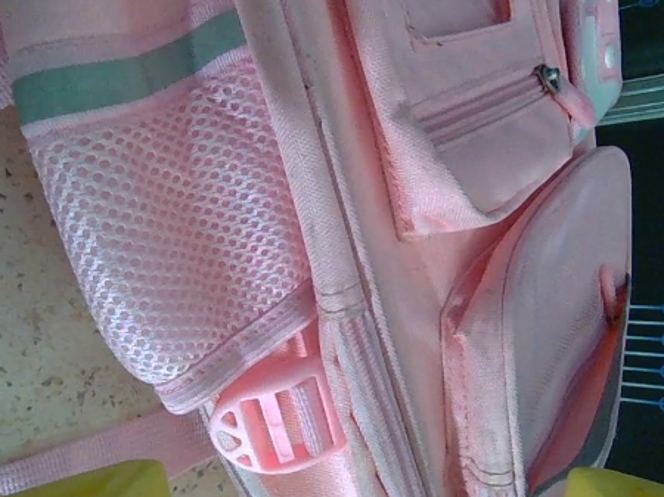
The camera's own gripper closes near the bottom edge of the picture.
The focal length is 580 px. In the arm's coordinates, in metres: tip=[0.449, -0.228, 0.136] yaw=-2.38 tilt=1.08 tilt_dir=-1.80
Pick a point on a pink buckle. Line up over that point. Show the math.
Pink buckle: at (276, 419)
Spot straight below the gripper: (3, 414)
Offset right in the picture ≈ 0.043 m
Offset up in the picture ≈ -0.001 m
Picture right, in the arm's axes = (cos(yaw), sin(yaw)) = (cos(-2.38), sin(-2.38)) = (-0.724, -0.690)
Picture up, in the arm's axes = (-sin(yaw), cos(yaw)) = (0.690, -0.724)
Move = offset right × picture right + offset up × picture up = 0.043 × (-0.724, -0.690) + (-0.001) × (0.690, -0.724) = (-0.032, -0.029) m
New position = tip + move = (0.449, -0.228) + (-0.032, -0.029) = (0.417, -0.257) m
Distance to move = √((-0.032)² + (-0.029)²) = 0.043 m
Lined up before the move (within 0.02 m)? 0.043 ≥ 0.02, so no
